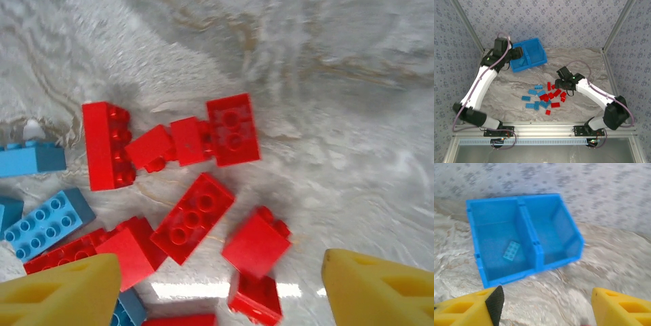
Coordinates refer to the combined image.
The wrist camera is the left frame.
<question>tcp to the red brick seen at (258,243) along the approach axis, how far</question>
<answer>Around 6.9 cm to go.</answer>
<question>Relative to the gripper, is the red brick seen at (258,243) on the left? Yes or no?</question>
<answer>No.</answer>
